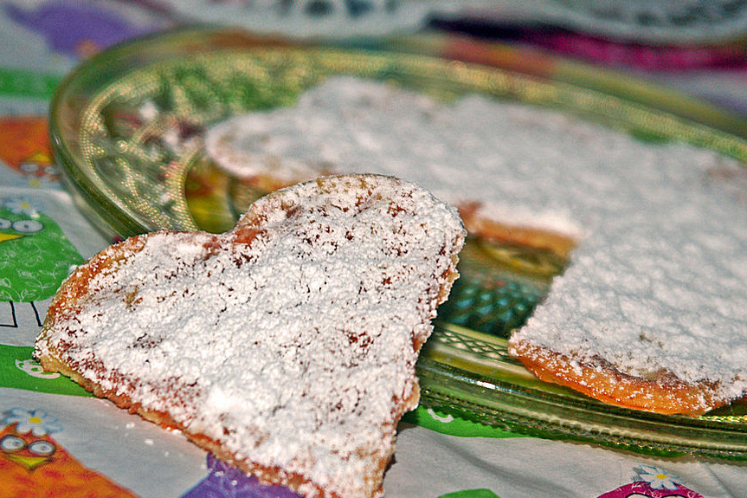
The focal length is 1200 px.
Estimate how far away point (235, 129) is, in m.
0.452
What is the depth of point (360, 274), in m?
0.332
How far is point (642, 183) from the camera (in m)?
0.464
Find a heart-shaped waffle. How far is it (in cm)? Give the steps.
Position in the image: (271, 331)
Edge pixels: (42, 362), (447, 293)
Apparent size = √((447 − 42)² + (362 − 293)²) = 411 px
True size ≈ 11.0 cm
Distance from the camera = focal length × true size ÷ apparent size = 1200 × 11.0 ÷ 411 = 32.1 cm
